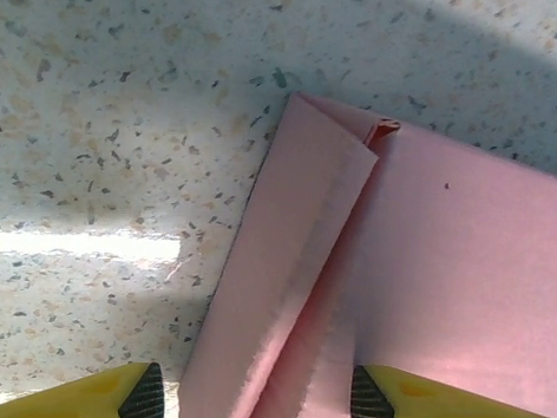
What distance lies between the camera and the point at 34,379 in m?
0.129

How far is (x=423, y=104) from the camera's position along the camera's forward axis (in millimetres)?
130

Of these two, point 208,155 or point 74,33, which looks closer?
point 74,33

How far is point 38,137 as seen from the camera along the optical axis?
102 mm

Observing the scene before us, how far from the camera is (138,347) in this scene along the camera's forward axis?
136 millimetres

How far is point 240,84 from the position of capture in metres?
0.112

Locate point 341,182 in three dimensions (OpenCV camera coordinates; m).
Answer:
(0.011, -0.005, 0.084)

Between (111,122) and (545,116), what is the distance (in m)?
0.127

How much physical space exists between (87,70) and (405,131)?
6.9 centimetres

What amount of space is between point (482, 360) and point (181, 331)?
8.3 centimetres

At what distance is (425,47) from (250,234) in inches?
2.62

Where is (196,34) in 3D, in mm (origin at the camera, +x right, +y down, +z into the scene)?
(-19, -40, 104)

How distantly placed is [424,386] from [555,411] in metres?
0.059

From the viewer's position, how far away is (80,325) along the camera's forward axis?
12.7 cm

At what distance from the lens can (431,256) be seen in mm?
91

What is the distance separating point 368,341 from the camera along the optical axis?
0.091 metres

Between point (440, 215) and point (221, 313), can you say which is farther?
point (221, 313)

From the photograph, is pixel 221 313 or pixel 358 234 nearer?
pixel 358 234

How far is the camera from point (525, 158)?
15.0cm

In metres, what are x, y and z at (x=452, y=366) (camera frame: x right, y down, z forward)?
(0.037, 0.034, 0.100)
